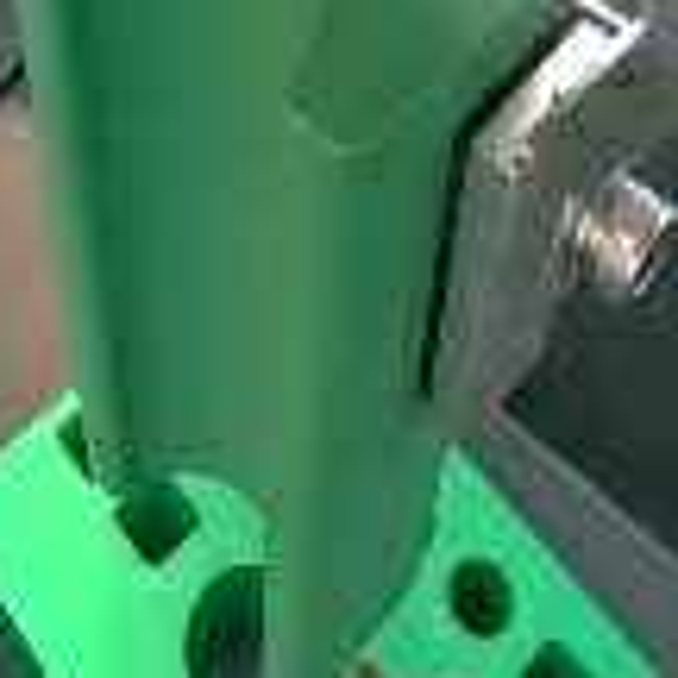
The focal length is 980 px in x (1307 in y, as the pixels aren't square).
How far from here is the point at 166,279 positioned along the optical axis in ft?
0.532

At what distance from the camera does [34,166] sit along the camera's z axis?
21.15 inches

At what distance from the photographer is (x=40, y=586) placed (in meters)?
0.371

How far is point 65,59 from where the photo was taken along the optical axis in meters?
0.139

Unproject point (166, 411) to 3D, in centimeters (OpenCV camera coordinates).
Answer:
(-3.2, 1.0, 18.0)

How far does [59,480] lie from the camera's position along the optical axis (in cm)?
39.3

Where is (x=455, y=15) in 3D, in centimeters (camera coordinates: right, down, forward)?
(1.3, -2.7, 11.2)

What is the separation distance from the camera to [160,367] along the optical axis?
6.87 inches

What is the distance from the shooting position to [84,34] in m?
0.139

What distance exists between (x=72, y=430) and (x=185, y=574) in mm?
74

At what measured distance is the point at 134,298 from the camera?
0.547ft

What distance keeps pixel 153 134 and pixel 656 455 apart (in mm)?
353

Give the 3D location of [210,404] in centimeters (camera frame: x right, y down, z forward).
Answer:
(-2.3, 0.9, 17.5)

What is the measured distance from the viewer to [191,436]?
0.182m
